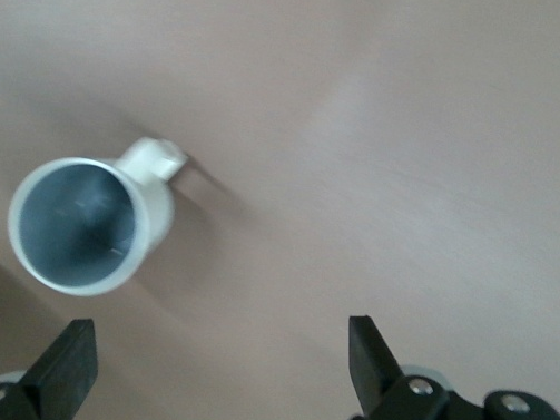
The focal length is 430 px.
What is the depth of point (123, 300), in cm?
35.6
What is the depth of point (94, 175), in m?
0.318
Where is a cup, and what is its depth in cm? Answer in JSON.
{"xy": [87, 220], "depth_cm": 33.6}
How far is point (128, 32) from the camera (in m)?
0.347
